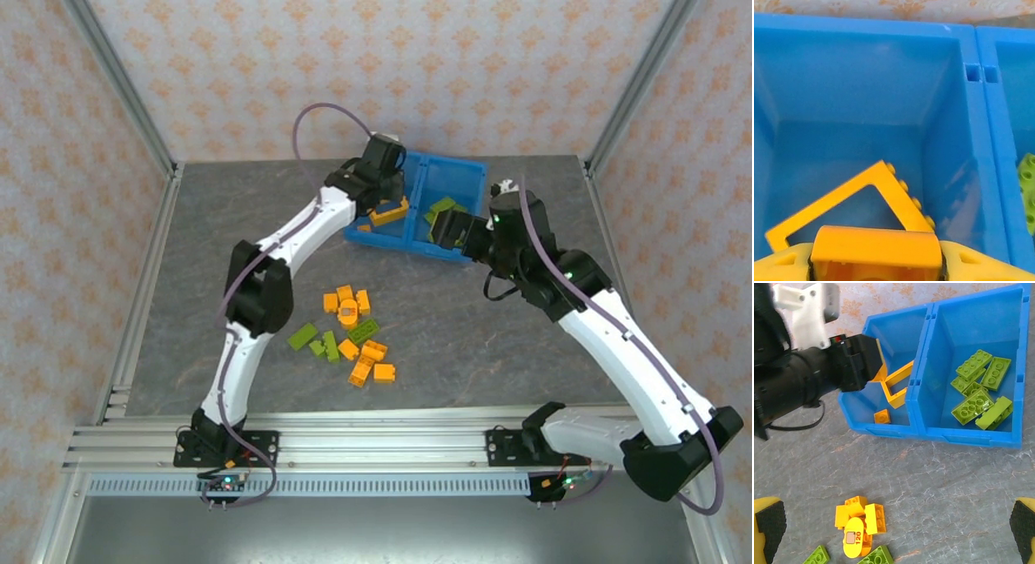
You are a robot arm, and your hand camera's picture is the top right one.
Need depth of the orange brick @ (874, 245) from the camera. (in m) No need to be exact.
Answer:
0.07 meters
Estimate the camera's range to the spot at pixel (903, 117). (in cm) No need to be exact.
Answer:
27 centimeters
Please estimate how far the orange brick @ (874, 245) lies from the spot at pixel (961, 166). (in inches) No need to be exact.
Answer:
5 inches
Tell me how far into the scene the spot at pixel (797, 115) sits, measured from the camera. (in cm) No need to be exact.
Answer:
27 centimeters
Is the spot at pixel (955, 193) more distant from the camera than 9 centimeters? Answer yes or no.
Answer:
yes
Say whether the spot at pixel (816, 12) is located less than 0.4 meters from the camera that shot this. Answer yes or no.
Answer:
yes
